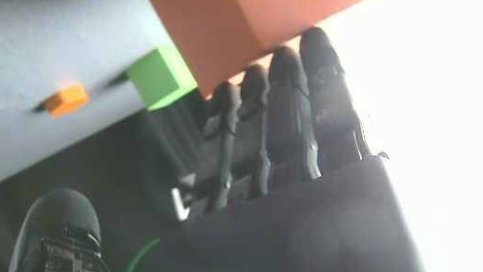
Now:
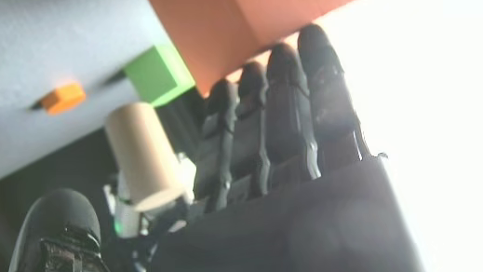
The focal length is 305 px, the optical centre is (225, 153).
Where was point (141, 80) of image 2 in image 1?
[144, 82]
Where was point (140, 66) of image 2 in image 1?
[143, 68]
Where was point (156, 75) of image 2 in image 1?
[159, 77]
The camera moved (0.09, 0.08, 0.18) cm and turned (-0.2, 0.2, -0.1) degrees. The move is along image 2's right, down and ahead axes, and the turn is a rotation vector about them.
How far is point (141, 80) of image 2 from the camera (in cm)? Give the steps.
In image 1: (144, 82)
Lens distortion: small
Corrected for the turn = (144, 82) rotated by (0.2, -0.2, 0.1) degrees = (143, 81)
Shift in x = 143 - 141 = 2 px, too small to triangulate
Estimated depth ≈ 44.4 cm
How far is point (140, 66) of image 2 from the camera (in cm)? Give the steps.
In image 1: (143, 68)
Lens distortion: small
Corrected for the turn = (143, 68) rotated by (0.2, -0.2, 0.1) degrees = (142, 67)
Shift in x = 142 - 140 = 2 px, too small to triangulate
Estimated depth ≈ 43.7 cm
